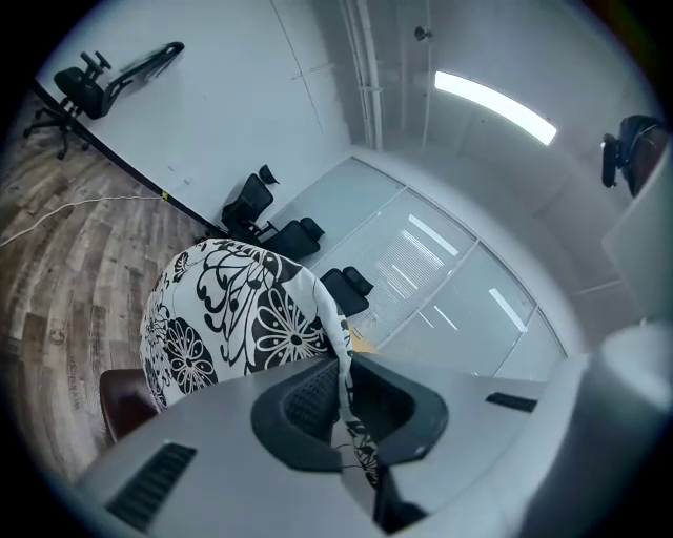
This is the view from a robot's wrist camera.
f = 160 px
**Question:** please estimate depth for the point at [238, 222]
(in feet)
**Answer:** About 5.3 ft.

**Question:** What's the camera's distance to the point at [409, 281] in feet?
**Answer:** About 4.9 ft.

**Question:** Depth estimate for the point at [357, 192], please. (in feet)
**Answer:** About 6.4 ft.

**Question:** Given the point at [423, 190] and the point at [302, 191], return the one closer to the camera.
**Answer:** The point at [423, 190].

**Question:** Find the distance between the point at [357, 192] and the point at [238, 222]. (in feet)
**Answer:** About 5.0 ft.

